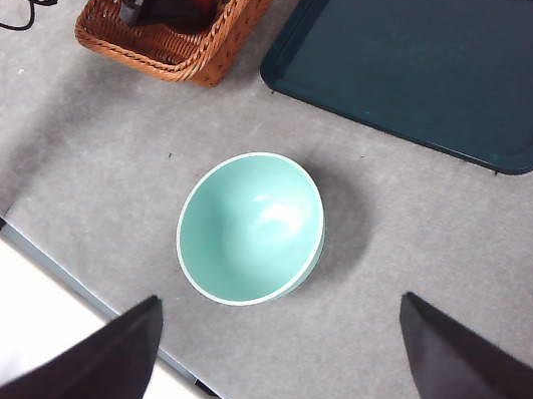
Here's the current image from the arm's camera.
Query: Consider the brown wicker basket @ (169, 55). Is the dark tray @ (466, 65) to its right or its left in the image?
Result: right
Query: Which way, left or right, should the bowl @ (251, 219) be dragged across the image to reach the dark tray @ (466, 65)?
Result: right
Query: Which direction in the image, down or up, should the dark tray @ (466, 65) be moved toward the bowl @ (251, 219)?
Result: down
Query: To reach the brown wicker basket @ (169, 55) in this image, which way should the bowl @ (251, 219) go vertically?
Result: up
Query: With a forward move of 200 millimeters, do the fingertips end up short of where they'd be level with the dark tray @ (466, 65)?
Result: yes
